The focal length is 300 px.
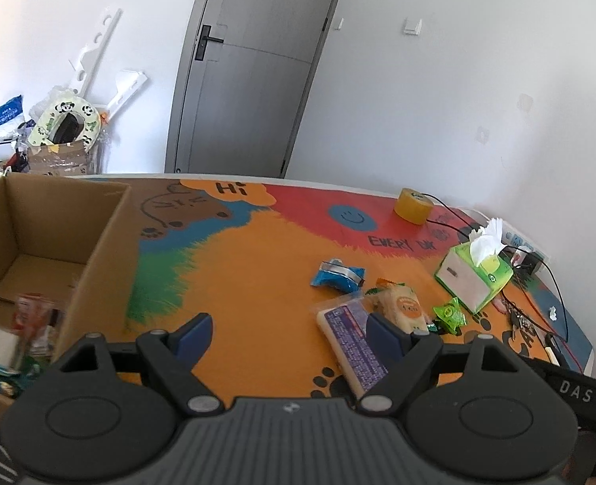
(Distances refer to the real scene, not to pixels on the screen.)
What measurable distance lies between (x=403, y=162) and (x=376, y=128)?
0.256 metres

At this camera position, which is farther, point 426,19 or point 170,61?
point 170,61

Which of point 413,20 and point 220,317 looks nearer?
point 220,317

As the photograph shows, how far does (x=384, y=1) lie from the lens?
1098 mm

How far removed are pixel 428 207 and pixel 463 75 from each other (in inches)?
25.94

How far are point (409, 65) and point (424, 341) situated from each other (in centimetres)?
131.6

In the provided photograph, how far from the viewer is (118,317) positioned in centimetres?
18.2

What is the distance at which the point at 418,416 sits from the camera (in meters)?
0.053

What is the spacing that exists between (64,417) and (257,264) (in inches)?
12.16

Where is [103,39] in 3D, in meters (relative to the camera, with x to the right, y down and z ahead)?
(-1.071, -1.144, 1.077)

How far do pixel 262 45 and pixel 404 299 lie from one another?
71.21 inches

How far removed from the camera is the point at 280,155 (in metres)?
2.068

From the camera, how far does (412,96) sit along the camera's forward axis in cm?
105.7

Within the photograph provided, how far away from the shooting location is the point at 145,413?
5.1 centimetres

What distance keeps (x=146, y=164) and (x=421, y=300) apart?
72.84 inches

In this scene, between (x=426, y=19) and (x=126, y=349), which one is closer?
(x=126, y=349)

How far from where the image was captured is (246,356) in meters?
0.241

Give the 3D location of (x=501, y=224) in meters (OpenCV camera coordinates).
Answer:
(0.347, -0.032, 0.418)

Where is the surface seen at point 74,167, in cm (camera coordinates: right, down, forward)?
(-119.8, -40.9, 121.6)

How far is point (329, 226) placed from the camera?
0.478 meters

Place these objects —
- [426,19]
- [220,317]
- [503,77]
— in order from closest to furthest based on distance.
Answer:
[220,317] < [503,77] < [426,19]

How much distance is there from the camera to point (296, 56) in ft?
5.412

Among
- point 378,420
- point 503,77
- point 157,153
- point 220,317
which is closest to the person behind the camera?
point 378,420
